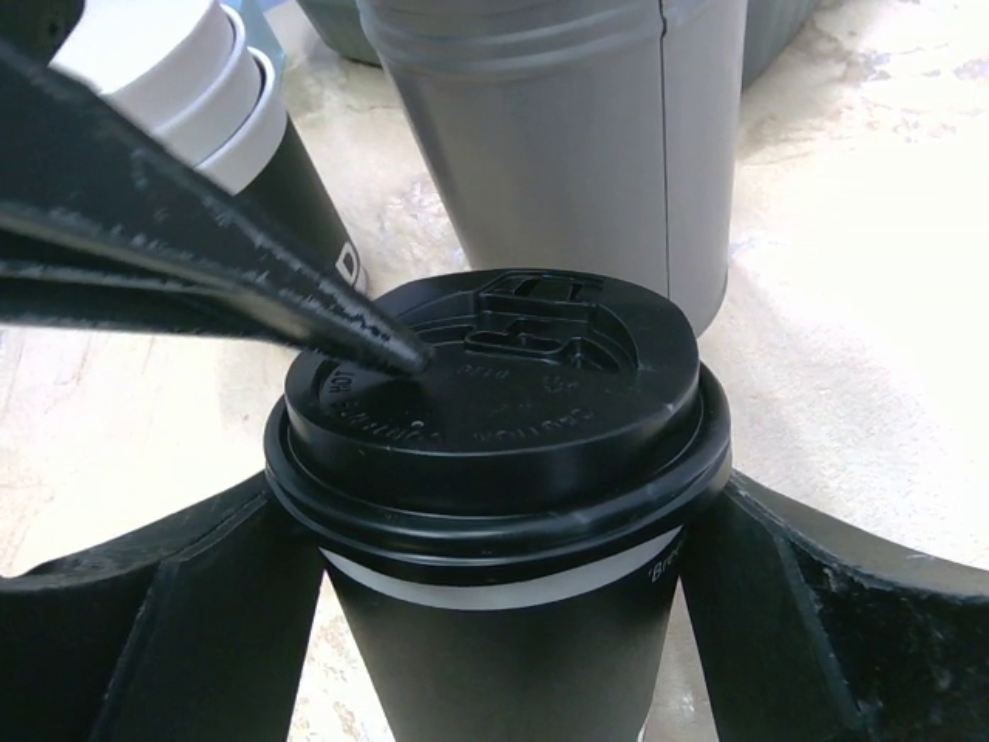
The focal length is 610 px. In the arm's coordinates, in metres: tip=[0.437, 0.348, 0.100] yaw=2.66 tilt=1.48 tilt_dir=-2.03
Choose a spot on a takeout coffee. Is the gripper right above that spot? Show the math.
Takeout coffee: at (495, 619)
Where the gripper would land: (501, 453)
Offset right in the image ≈ 0.009 m
Offset up in the image ≈ -0.047 m
Image right, in the arm's axes = (cos(yaw), sin(yaw)) = (cos(2.66), sin(2.66)) = (-0.886, 0.463)
Image up, in the arm's axes = (-sin(yaw), cos(yaw)) = (-0.463, -0.886)
Move = offset right × image right + offset up × image up = 0.009 × (-0.886, 0.463) + (-0.047) × (-0.463, -0.886) = (0.014, 0.046) m
Target = tip + move = (0.437, 0.348) + (0.014, 0.046) = (0.451, 0.394) m
Distance to move = √(0.014² + 0.046²) = 0.048 m
Lined up (within 0.02 m)? 0.048 ≥ 0.02, so no
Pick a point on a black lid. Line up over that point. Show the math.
Black lid: at (509, 387)
Where the gripper would land: (501, 453)
Offset right in the image ≈ 0.013 m
Offset up in the image ≈ -0.011 m, after correcting for the viewing angle (in raw pixels, the point is above the landing spot)
Image right, in the arm's axes = (cos(yaw), sin(yaw)) = (cos(2.66), sin(2.66)) = (-0.886, 0.463)
Image up, in the arm's axes = (-sin(yaw), cos(yaw)) = (-0.463, -0.886)
Move = offset right × image right + offset up × image up = 0.013 × (-0.886, 0.463) + (-0.011) × (-0.463, -0.886) = (-0.006, 0.016) m
Target = tip + move = (0.437, 0.348) + (-0.006, 0.016) = (0.431, 0.364) m
Distance to move = √((-0.006)² + 0.016²) = 0.017 m
Lined up before moving (within 0.02 m)? 0.017 < 0.02, so yes
